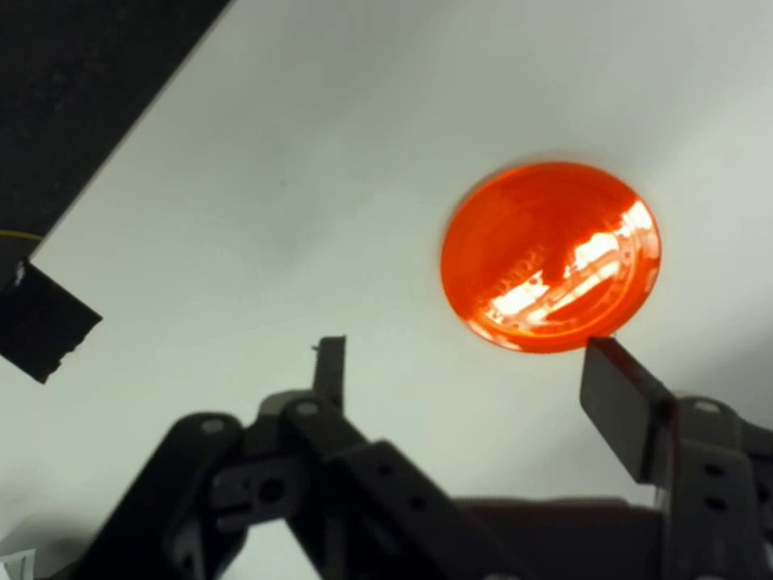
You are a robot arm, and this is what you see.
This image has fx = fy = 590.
Operator: How broad is the orange disc at pixel (541, 242)? Tell me briefly.
Robot: Approximately 2.8 in.
